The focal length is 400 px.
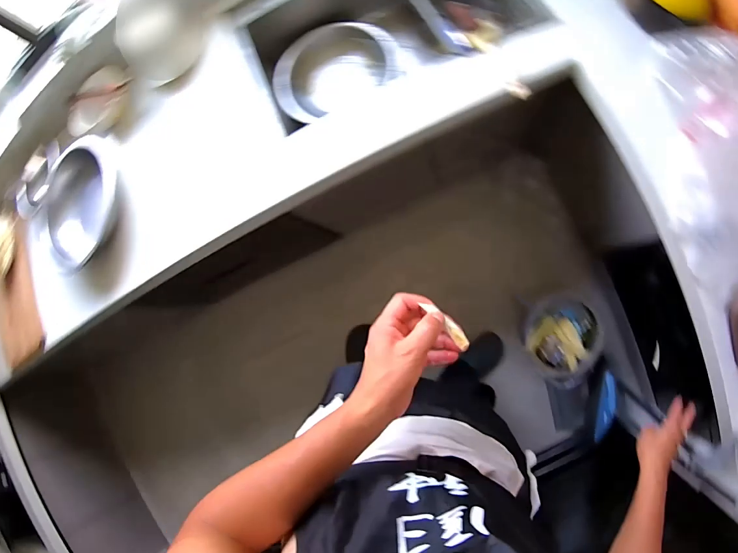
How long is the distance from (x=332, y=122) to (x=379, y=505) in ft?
2.192

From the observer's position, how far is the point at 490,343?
128.9cm

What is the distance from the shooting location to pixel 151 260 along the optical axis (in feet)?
2.565

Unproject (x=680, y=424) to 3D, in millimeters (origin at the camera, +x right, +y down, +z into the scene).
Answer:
(489, 251, 463)

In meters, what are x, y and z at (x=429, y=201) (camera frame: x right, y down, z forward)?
(0.198, -0.244, 1.284)

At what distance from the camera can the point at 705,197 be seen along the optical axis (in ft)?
1.694

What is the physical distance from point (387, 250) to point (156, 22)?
1019mm

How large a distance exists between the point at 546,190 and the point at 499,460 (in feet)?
3.104

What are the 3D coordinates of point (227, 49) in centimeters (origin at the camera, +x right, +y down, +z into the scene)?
(-32.8, -50.7, 76.3)

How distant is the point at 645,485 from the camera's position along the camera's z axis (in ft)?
1.363

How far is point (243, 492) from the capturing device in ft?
1.079

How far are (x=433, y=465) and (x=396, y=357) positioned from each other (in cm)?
15.2

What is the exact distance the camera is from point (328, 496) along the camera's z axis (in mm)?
374

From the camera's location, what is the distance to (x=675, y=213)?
0.566 m

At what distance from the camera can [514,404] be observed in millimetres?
1248

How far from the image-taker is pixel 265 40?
0.836 meters
